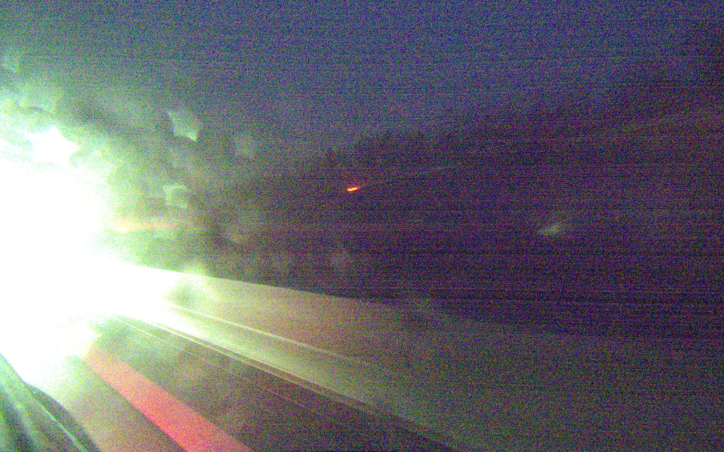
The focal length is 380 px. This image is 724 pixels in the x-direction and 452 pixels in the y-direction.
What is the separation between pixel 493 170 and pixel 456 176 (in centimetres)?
449

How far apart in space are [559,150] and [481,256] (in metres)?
29.3

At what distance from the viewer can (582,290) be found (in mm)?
2796

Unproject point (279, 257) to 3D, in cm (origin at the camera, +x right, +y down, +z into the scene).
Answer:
(-117, 48, 575)

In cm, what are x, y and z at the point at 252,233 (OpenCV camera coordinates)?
(-1310, 108, 4747)

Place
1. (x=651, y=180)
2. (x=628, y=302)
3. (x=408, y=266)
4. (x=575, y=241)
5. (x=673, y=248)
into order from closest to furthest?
(x=628, y=302) < (x=673, y=248) < (x=575, y=241) < (x=408, y=266) < (x=651, y=180)

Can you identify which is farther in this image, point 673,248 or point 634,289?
point 673,248

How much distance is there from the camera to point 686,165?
21802 mm

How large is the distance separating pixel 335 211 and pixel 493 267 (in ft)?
8.28

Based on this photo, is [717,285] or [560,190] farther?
[560,190]

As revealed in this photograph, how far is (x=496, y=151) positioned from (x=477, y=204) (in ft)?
27.9

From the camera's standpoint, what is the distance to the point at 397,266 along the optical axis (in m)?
4.22

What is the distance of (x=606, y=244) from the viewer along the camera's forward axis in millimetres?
3341

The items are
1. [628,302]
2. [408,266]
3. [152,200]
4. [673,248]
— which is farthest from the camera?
[152,200]

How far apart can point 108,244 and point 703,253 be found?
12.8 meters

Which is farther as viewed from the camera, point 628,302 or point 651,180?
point 651,180

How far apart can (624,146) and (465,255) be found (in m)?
29.7

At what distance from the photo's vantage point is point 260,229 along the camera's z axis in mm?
39434

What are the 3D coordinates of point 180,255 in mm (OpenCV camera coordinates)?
(-3638, 619, 7795)

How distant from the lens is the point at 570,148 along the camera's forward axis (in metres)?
30.1

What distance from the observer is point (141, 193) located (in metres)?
39.0

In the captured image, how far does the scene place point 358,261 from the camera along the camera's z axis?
15.2 ft

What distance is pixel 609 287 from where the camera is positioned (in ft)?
9.15
